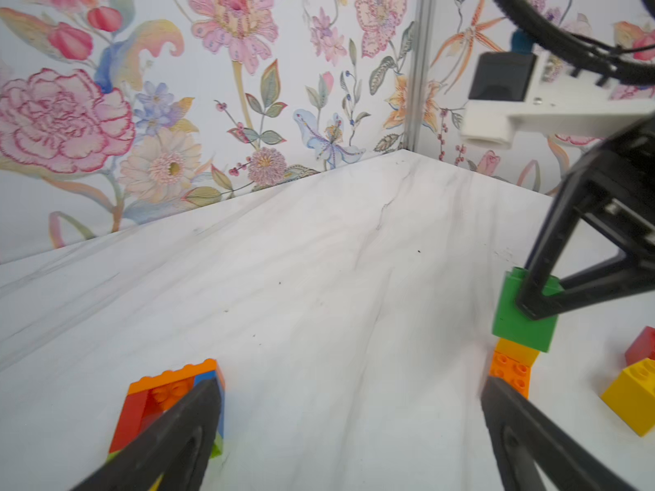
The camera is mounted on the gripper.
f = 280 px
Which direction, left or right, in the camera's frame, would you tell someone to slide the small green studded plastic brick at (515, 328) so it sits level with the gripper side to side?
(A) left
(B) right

A

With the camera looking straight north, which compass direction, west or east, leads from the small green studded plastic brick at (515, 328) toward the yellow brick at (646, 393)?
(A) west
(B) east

B

